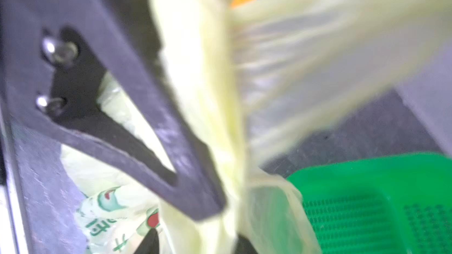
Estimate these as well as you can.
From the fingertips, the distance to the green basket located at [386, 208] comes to 37.8 centimeters.
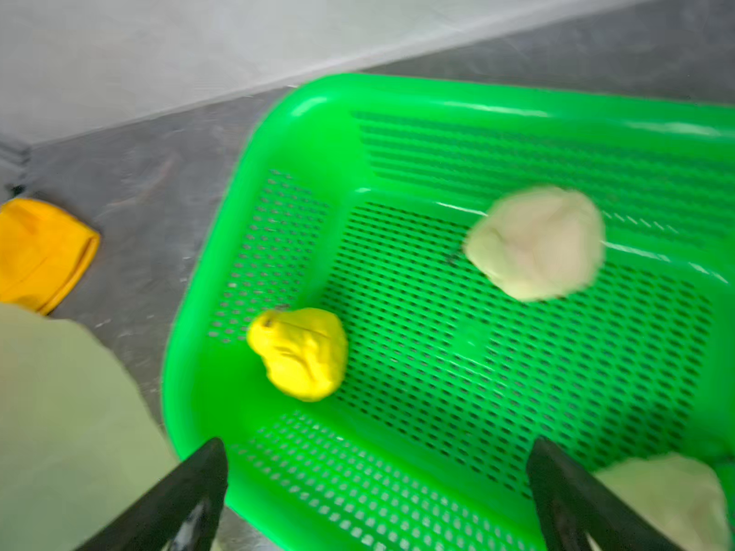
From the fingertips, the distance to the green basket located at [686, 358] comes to 22.6 centimeters.
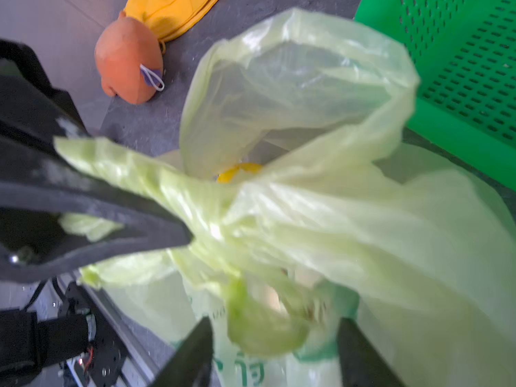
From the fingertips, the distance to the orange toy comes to 41.6 centimeters.
